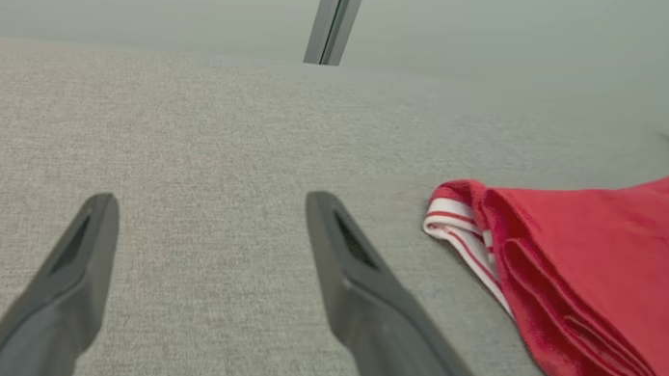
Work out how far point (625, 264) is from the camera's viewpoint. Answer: 24.8 centimetres
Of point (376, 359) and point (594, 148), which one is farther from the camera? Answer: point (594, 148)
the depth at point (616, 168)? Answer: 41.4 centimetres
